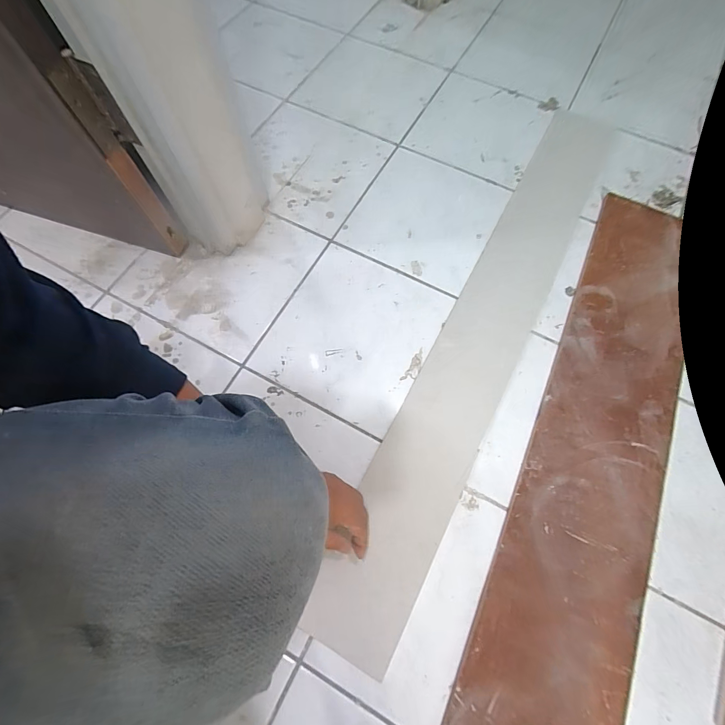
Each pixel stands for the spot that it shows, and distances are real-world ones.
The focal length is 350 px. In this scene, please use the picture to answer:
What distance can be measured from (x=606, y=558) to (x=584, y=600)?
0.06 meters

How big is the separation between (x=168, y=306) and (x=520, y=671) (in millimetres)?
756

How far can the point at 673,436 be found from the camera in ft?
1.83

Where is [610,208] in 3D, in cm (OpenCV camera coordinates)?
(51.8, -32.2, 73.4)

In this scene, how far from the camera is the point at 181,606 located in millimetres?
106

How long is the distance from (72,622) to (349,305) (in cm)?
57.2

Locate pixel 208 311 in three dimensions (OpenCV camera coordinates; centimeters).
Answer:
(-27.5, -9.2, 62.9)

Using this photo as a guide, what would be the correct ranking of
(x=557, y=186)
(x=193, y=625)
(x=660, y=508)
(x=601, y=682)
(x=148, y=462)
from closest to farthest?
(x=193, y=625)
(x=148, y=462)
(x=601, y=682)
(x=660, y=508)
(x=557, y=186)

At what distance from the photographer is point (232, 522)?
12.5cm

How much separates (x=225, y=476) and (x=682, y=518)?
26.44 inches

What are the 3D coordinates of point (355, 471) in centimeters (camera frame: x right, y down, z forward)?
(-1.1, 16.7, 53.9)

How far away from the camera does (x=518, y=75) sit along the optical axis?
960mm

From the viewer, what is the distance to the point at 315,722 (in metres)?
0.44

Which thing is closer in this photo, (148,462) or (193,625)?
(193,625)

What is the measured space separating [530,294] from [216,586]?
686mm

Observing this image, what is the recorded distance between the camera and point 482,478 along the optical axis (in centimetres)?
53.5

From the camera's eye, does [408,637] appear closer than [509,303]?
Yes

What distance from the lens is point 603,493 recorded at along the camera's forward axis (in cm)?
52.2

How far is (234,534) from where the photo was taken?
0.405ft

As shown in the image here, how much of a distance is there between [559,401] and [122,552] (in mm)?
612

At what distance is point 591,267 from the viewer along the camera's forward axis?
0.68 metres

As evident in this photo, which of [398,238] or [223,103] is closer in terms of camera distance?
[223,103]

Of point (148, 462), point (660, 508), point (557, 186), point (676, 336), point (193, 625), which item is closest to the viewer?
point (193, 625)
